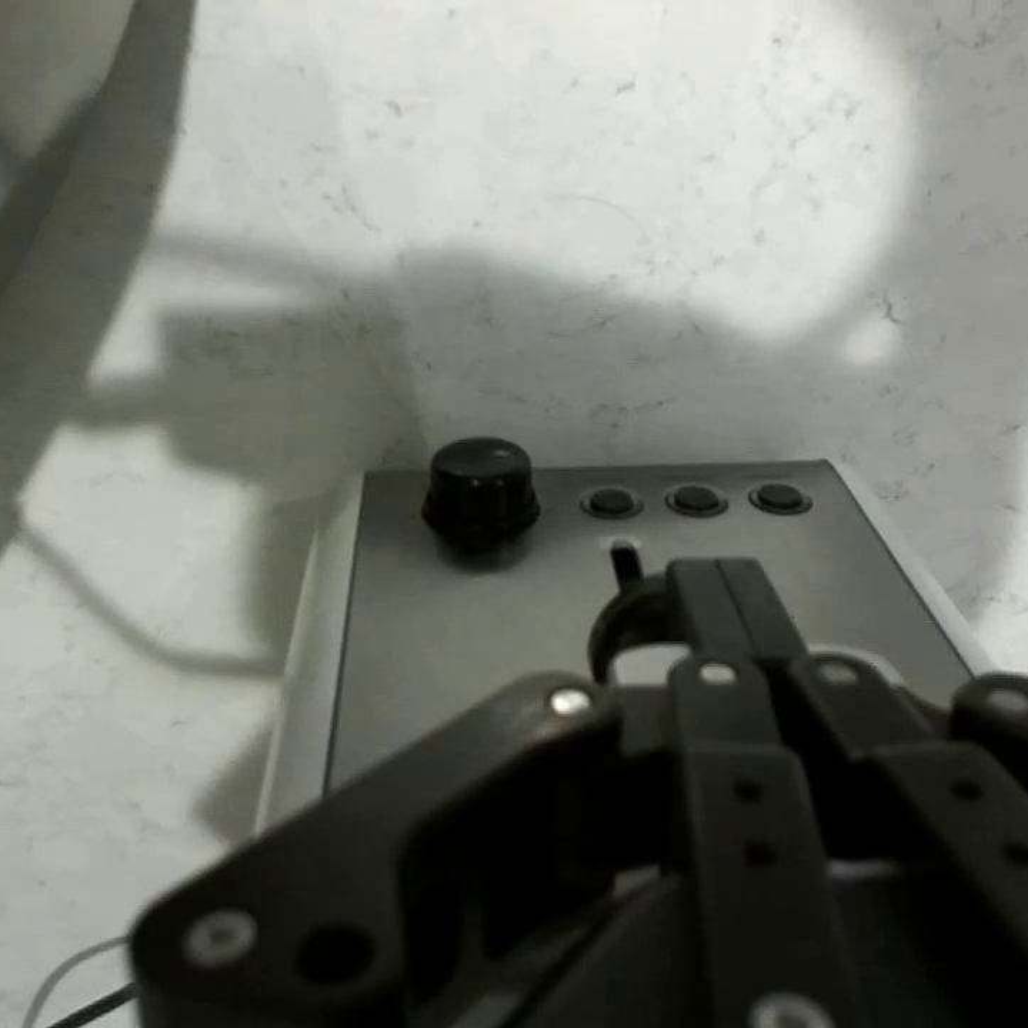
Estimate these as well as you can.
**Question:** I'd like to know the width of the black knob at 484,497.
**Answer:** 1.1 in

